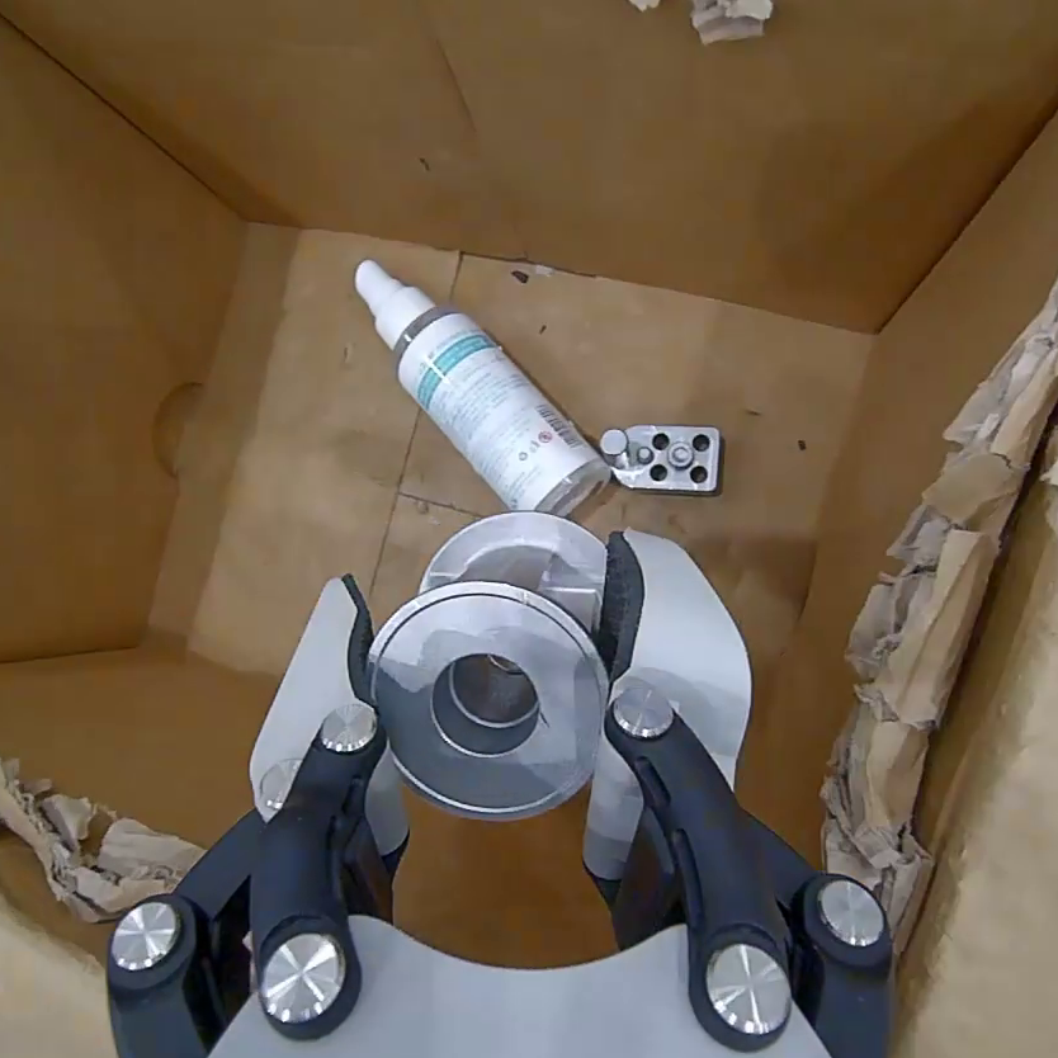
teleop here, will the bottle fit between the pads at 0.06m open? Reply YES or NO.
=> YES.
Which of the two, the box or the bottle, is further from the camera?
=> The bottle, I'd say.
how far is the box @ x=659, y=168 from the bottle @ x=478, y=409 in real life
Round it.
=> approx 0.10m
